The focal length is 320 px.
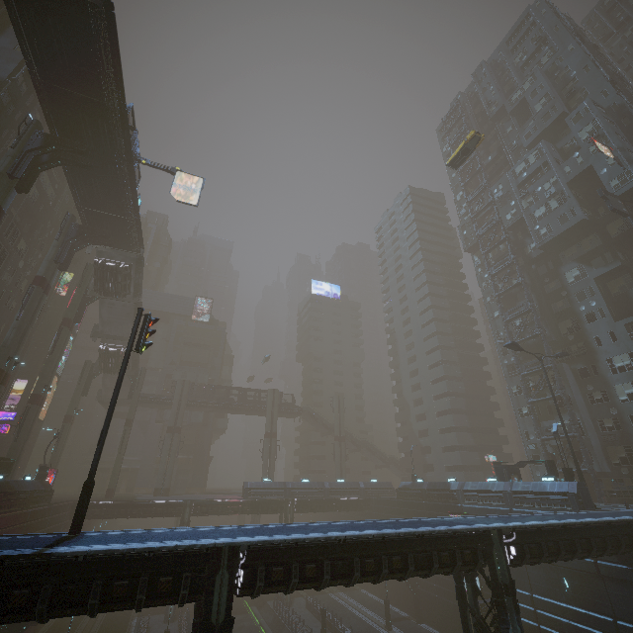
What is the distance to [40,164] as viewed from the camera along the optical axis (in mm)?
25000

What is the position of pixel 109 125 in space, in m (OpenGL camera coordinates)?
(-15.88, 14.66, -24.25)

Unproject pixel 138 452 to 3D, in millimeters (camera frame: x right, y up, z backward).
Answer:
(-35672, -27325, -63594)

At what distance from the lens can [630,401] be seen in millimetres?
33375

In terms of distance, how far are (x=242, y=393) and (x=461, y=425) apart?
40.1 m

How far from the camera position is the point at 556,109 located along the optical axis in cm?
4547

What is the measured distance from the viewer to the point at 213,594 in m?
11.3

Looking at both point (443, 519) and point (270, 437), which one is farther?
point (270, 437)

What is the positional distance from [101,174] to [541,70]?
64.1 metres

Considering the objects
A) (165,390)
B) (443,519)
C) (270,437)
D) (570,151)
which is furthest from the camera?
(165,390)

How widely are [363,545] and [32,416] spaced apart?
36.9 meters

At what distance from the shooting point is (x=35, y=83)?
22.4 m

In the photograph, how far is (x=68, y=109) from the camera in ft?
76.2

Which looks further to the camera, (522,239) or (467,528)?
(522,239)

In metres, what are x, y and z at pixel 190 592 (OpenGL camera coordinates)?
(-4.41, -9.66, -11.06)

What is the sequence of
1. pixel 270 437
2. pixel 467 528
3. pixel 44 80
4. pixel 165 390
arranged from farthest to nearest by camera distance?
pixel 165 390 → pixel 270 437 → pixel 44 80 → pixel 467 528

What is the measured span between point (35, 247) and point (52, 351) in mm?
15159

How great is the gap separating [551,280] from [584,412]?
17.5 meters

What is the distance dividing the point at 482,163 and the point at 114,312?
6404 centimetres

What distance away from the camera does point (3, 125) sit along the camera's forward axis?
95.0ft

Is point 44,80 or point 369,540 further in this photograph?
point 44,80

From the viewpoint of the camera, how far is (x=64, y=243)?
32.1 metres

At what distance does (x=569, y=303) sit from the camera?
40562 millimetres
